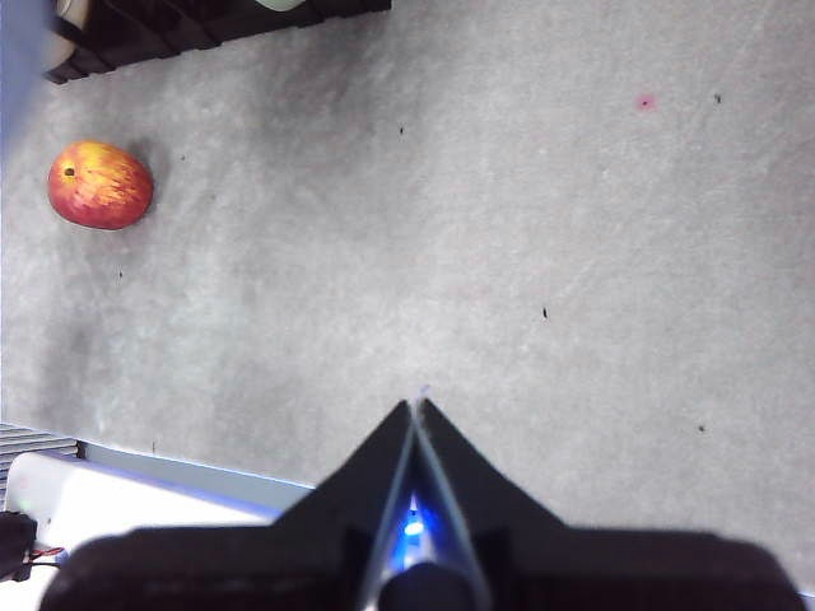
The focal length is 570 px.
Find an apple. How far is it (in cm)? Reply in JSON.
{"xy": [101, 187], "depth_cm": 46.5}
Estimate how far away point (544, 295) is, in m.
0.350
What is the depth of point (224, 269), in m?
0.469
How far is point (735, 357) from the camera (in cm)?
30.2
